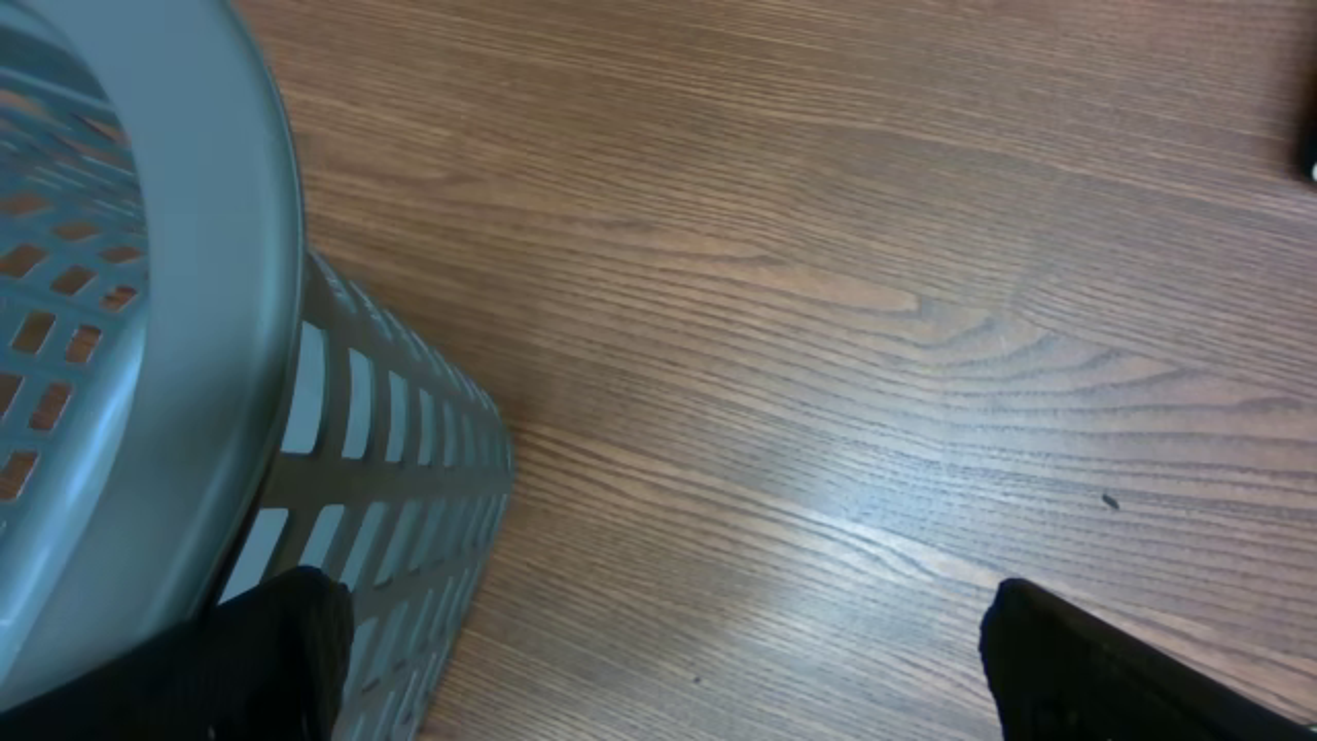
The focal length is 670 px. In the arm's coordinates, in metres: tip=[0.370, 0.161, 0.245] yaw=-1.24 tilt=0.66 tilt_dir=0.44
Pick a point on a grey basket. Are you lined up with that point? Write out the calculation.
Grey basket: at (221, 390)
Spot straight below the gripper: (701, 535)
Error right in the picture ~ -0.050 m
Error up in the picture ~ 0.028 m
Picture right, in the arm's axes = (cos(yaw), sin(yaw)) = (cos(-1.24), sin(-1.24)) = (0.325, -0.946)
Picture up, in the arm's axes = (-sin(yaw), cos(yaw)) = (0.946, 0.325)
Move = error right * picture right + error up * picture up = -0.050 * (0.325, -0.946) + 0.028 * (0.946, 0.325) = (0.010, 0.056) m
Target = tip + move = (0.370, 0.161) + (0.010, 0.056) = (0.380, 0.217) m
Length of the move = sqrt(0.010**2 + 0.056**2) = 0.057 m
Lined up (within 0.02 m)? 0.057 >= 0.02, so no
